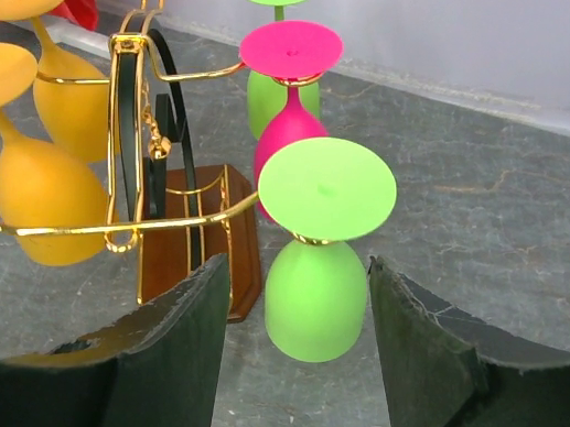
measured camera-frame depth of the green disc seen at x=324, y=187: 23.3 centimetres
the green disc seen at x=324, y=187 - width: 7.5 centimetres
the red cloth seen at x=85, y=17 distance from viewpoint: 61.8 centimetres
